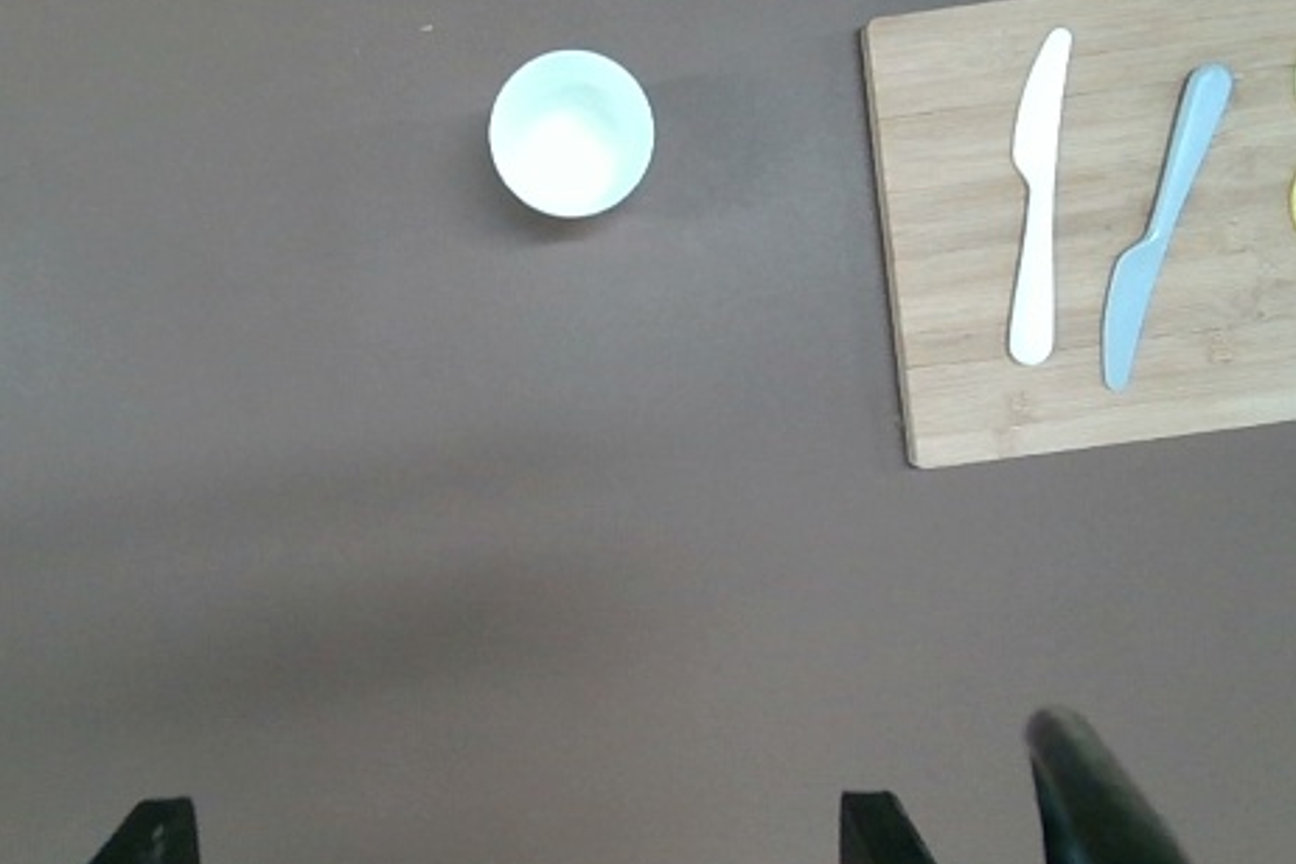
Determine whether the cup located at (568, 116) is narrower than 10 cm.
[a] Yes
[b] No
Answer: a
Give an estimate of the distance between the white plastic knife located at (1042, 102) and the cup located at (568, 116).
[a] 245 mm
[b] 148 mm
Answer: a
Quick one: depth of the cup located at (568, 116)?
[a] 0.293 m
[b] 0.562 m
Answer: b
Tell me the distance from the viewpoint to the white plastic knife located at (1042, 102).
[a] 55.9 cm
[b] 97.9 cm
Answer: a
